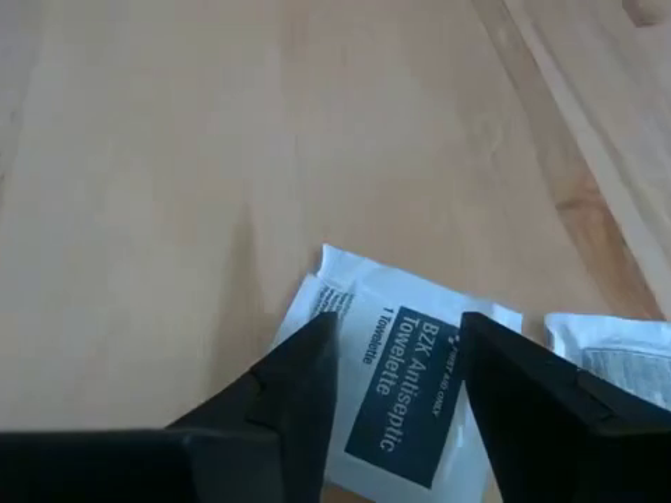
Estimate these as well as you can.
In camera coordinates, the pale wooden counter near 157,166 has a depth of 5.0 in.
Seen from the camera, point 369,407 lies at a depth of 3.8 in.
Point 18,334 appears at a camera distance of 4.2 in.
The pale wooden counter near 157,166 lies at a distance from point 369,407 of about 3.3 in.
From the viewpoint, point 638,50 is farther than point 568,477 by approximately 3.1 in.
